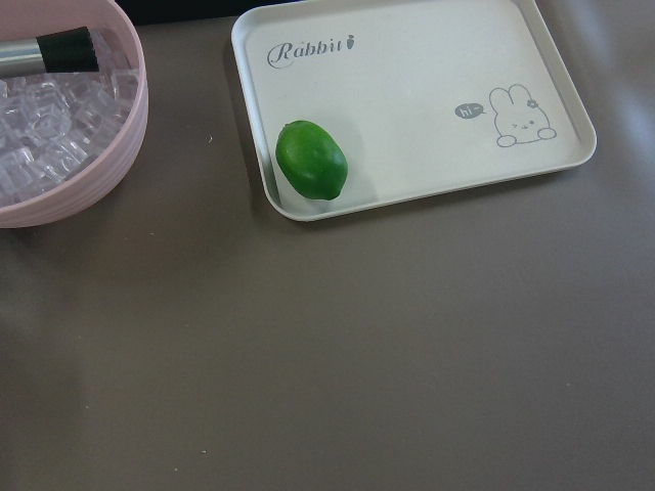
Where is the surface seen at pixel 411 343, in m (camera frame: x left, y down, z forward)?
(-0.066, 0.075, 0.376)

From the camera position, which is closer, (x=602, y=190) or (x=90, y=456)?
(x=90, y=456)

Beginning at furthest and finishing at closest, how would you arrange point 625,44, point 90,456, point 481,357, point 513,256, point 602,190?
1. point 625,44
2. point 602,190
3. point 513,256
4. point 481,357
5. point 90,456

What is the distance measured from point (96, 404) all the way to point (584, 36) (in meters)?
0.562

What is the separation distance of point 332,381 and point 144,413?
0.138 meters

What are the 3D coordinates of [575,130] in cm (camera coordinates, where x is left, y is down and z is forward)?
(-23.3, -11.1, 44.8)

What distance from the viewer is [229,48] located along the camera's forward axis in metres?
0.449

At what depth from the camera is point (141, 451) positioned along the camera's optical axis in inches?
13.28

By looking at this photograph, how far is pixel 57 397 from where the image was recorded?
0.344m

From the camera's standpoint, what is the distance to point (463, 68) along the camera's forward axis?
0.461m

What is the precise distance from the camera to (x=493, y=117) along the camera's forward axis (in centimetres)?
44.7

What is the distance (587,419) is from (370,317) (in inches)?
7.28

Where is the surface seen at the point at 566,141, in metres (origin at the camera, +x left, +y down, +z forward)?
(-0.223, -0.100, 0.445)

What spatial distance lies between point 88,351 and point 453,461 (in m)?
0.284

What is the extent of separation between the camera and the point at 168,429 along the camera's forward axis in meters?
0.343

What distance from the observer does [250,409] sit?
35.1 cm

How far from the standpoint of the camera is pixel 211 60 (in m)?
0.443

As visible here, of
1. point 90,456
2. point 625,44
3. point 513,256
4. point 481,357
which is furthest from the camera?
point 625,44

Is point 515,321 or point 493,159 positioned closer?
point 515,321

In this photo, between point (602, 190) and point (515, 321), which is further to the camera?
point (602, 190)

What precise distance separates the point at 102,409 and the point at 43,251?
0.135 meters

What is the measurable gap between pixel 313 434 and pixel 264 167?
215 mm

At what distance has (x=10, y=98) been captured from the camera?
0.343 m
